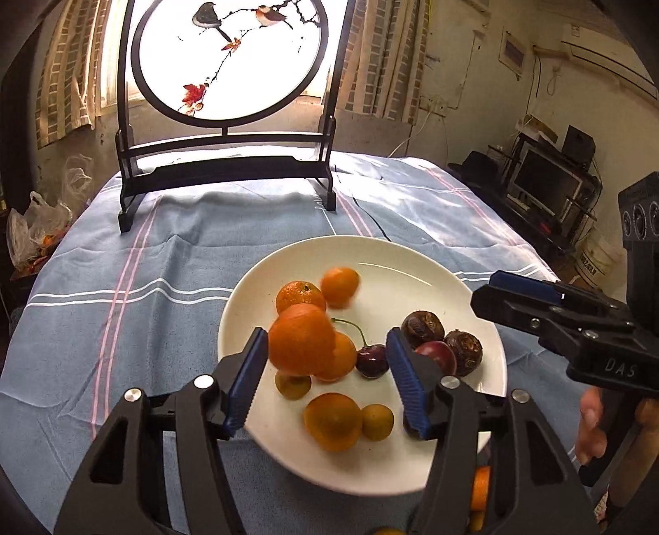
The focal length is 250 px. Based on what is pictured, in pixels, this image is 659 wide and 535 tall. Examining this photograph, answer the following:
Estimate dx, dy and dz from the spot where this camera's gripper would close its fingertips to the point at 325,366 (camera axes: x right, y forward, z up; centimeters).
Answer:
(-0.1, 2.6, -2.8)

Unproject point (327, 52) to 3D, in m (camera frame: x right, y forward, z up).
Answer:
(0.001, 0.307, 0.365)

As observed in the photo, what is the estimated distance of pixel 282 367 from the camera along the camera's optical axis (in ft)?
0.488

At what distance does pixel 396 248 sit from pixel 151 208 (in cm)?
38.1

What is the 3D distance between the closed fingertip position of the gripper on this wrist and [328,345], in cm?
2.5

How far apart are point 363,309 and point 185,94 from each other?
384 mm

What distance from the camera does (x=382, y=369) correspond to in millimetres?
187

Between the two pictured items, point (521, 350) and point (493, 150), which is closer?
point (521, 350)

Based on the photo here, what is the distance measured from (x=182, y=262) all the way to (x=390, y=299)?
0.238 m

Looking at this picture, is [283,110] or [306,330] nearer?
[306,330]

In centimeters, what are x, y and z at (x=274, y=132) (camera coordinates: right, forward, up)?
(-8.6, 36.8, 22.7)

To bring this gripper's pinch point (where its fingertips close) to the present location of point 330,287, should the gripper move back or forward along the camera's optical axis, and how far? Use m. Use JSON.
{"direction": "forward", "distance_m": 0.104}

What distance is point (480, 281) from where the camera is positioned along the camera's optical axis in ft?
1.089

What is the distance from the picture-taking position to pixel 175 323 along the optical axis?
20.3 centimetres

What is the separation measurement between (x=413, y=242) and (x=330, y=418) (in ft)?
1.018

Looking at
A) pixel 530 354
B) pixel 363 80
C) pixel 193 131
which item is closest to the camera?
pixel 530 354

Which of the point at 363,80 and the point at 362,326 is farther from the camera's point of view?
the point at 363,80

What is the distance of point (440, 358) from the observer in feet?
0.575

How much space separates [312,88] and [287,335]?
3.568ft

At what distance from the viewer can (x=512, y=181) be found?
1240 millimetres

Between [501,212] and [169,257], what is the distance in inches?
49.46

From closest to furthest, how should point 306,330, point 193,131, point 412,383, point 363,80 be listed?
1. point 412,383
2. point 306,330
3. point 363,80
4. point 193,131

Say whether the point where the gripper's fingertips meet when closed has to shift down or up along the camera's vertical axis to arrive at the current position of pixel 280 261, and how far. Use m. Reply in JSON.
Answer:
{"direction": "up", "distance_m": 0.044}

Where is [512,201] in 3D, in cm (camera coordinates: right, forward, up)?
(92.7, 97.7, 34.5)

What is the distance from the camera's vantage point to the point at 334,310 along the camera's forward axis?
24.3 cm

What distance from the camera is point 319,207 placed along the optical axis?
0.418 m

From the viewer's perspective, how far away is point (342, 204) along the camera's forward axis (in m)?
0.431
